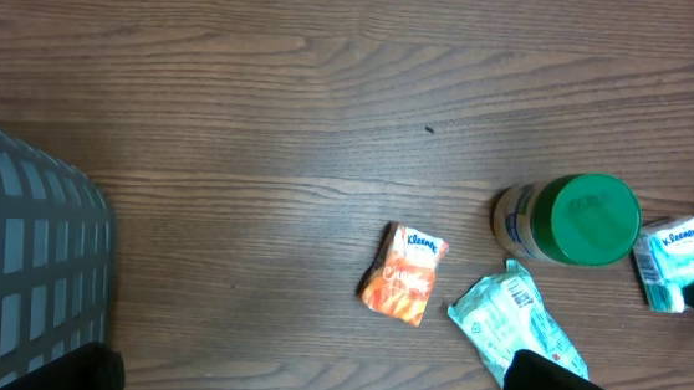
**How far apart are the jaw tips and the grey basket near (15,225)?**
0.175 m

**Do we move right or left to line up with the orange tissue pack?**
right

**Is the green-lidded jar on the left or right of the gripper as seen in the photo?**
right

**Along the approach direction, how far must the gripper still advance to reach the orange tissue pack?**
0.202 m

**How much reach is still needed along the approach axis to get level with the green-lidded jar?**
0.180 m

